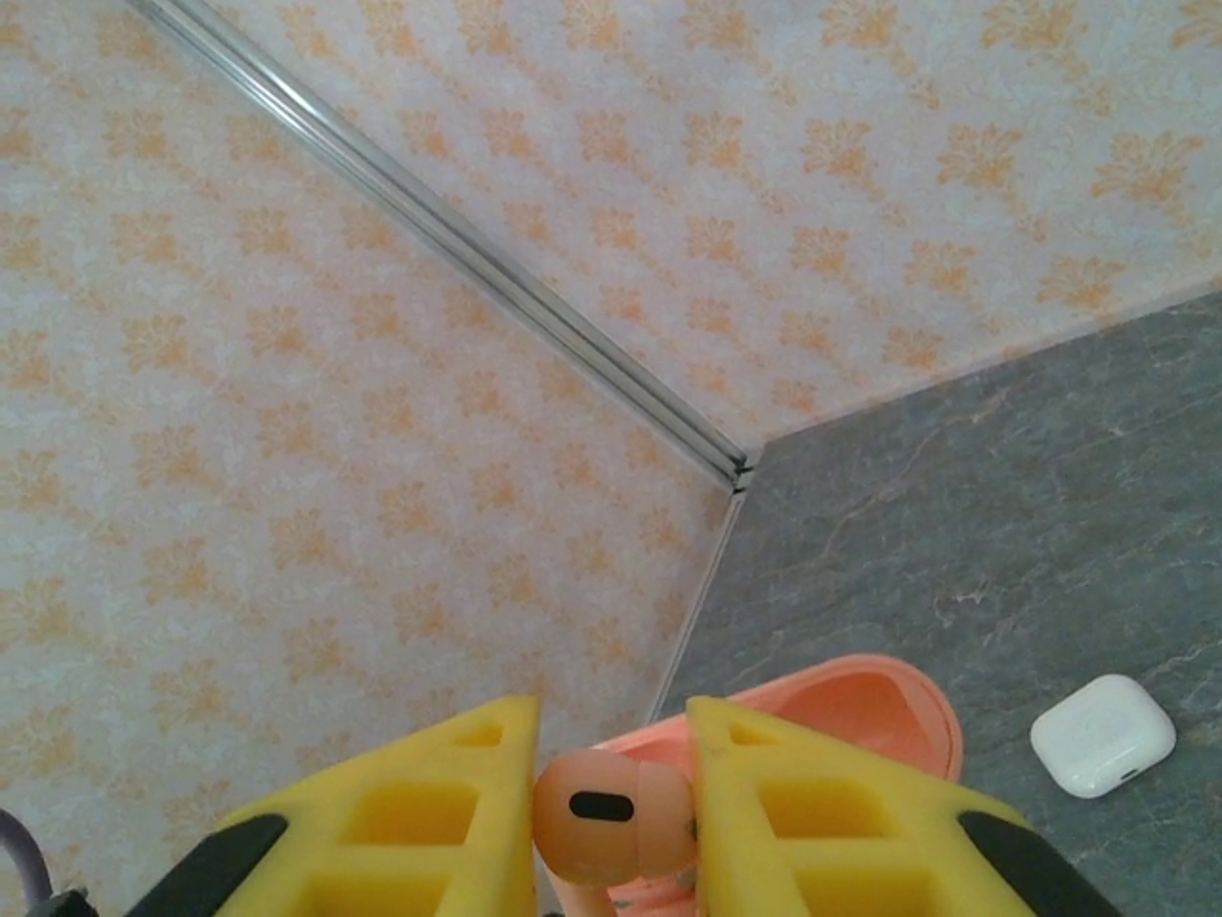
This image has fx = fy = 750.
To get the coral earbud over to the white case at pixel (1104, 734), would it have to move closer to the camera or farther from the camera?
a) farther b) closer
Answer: a) farther
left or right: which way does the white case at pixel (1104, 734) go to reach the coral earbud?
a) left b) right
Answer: a) left
